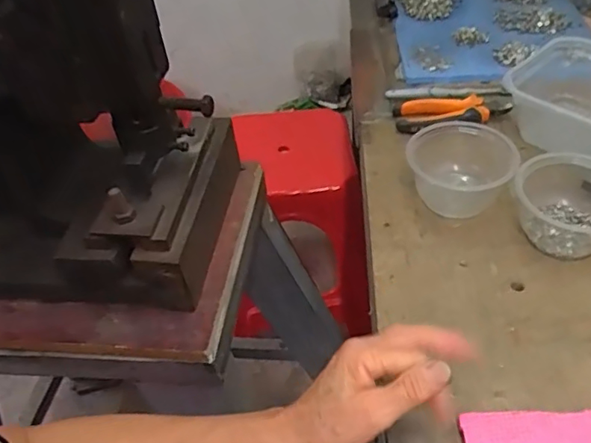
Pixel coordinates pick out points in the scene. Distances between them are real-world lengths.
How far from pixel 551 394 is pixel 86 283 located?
1.462 feet

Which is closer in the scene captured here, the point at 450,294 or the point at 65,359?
the point at 450,294

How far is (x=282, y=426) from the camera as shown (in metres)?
0.375

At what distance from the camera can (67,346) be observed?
1.846 ft

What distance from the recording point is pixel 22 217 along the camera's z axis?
2.004 feet

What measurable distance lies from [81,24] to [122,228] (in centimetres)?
18.4

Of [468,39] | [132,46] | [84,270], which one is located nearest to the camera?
[132,46]

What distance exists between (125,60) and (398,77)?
43.0 centimetres

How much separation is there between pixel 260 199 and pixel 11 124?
317 millimetres

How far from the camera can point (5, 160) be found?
1.855ft

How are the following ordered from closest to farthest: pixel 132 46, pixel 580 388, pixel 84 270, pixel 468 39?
1. pixel 580 388
2. pixel 132 46
3. pixel 84 270
4. pixel 468 39

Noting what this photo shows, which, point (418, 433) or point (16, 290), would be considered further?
point (16, 290)

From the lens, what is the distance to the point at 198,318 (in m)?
0.568

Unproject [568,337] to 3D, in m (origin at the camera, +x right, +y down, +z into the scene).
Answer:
(0.243, 0.103, 0.470)

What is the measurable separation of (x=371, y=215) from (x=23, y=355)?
0.388 m

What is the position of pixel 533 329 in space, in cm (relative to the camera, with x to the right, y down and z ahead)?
(21.4, 9.8, 47.8)

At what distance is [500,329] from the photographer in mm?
479

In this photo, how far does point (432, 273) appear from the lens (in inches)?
21.14

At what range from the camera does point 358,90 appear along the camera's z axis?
76.0 centimetres

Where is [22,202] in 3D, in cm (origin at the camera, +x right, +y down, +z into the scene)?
(-28.4, -2.0, 60.0)

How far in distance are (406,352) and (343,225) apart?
70.2 cm

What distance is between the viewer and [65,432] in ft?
1.310
